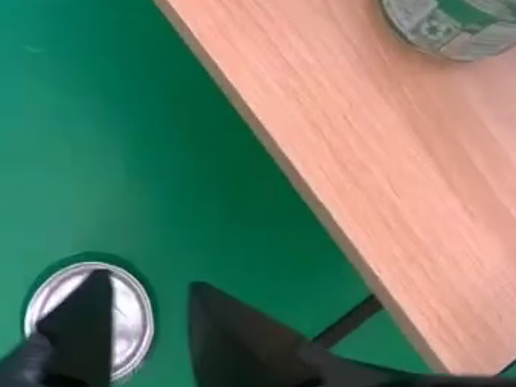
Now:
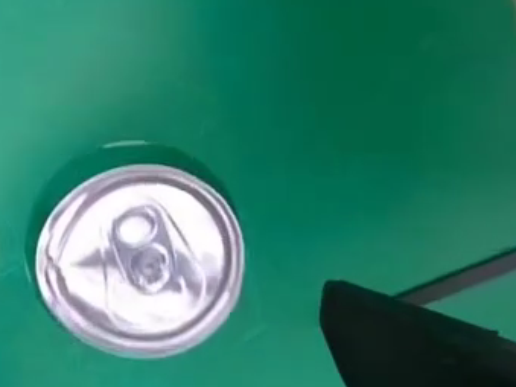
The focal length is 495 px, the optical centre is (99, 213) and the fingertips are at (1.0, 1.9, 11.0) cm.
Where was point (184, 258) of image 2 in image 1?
[119, 319]
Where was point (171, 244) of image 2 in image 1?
[115, 314]
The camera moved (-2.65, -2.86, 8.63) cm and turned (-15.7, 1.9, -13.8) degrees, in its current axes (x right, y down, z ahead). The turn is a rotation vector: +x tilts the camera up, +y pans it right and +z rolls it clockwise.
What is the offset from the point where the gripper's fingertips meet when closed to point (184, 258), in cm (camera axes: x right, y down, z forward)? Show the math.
In image 1: (119, 319)
Lens distortion: small
Without the rotation = (119, 319) rotated by (15.7, -1.9, 13.8) degrees = (93, 183)
Shift in x = 93 - 184 = -91 px
Pixels from centre = 93 - 99 = -6 px
Depth = (focal length × move right - pixels from centre × move ahead) / shift = (495 × (-2.65) - (-6) × 8.63) / (-91) = (-1311.75 - (-51.78)) / (-91) = -1259.97 / (-91) = 13.8 cm
Right of the camera = (x - centre x) × depth / focal length = (184 - 99) × 13.8 / 495 = 2.4 cm
Down from the camera = (y - centre y) × depth / focal length = (258 - 213) × 13.8 / 495 = 1.3 cm
Offset = (right, down, depth) - fingertips = (2.4, 1.3, 13.8) - (1.0, 1.9, 11.0) = (1.4, -0.6, 2.8) cm
Between the fingers? no
